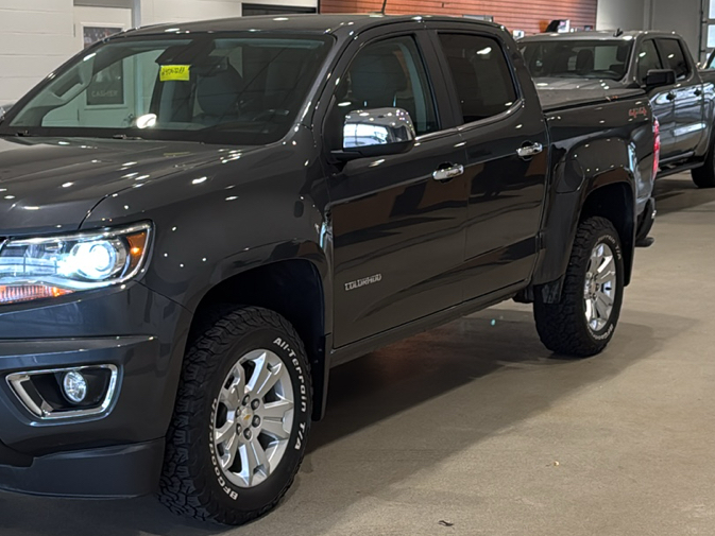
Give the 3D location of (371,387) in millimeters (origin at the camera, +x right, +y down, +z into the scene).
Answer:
(59, 532, 5693)

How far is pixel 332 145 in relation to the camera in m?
4.22

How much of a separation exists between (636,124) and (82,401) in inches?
149

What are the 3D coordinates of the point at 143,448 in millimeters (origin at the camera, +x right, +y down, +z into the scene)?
(-583, 493, 3466)

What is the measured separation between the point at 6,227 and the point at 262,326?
85cm

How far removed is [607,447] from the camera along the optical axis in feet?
15.8

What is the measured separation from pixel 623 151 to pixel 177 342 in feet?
10.8

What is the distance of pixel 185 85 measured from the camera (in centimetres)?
450

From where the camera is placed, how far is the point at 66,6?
1131cm

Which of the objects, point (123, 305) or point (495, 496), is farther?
point (495, 496)

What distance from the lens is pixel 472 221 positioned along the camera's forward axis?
499 centimetres

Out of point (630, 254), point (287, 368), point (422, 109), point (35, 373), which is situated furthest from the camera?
point (630, 254)

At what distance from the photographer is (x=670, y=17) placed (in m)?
26.2

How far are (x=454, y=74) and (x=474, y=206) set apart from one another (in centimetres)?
52

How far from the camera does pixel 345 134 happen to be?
13.7ft

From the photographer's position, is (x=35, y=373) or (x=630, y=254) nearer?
(x=35, y=373)

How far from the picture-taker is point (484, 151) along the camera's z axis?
5.04 metres

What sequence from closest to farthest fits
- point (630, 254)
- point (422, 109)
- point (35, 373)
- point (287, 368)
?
point (35, 373) → point (287, 368) → point (422, 109) → point (630, 254)

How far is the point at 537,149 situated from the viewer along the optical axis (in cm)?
542

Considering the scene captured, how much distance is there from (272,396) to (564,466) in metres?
1.20

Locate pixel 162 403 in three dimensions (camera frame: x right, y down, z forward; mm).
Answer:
(-535, 372, 3480)

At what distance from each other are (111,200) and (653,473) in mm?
2196

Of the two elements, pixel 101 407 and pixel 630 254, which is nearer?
pixel 101 407
